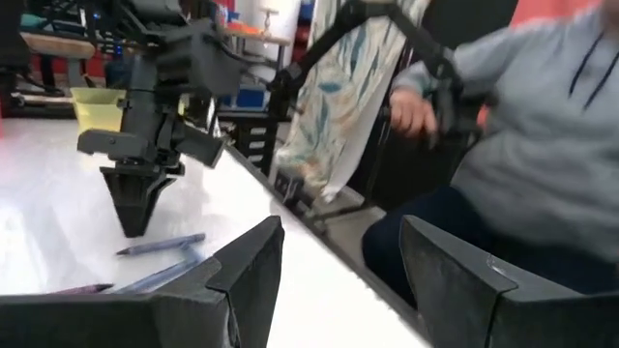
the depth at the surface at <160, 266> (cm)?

32 cm

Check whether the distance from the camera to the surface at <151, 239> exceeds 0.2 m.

yes

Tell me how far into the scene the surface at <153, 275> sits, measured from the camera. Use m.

0.30 m

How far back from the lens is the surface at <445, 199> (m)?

0.80 m

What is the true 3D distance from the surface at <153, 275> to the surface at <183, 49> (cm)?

23 cm

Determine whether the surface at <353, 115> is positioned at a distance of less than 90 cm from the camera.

no

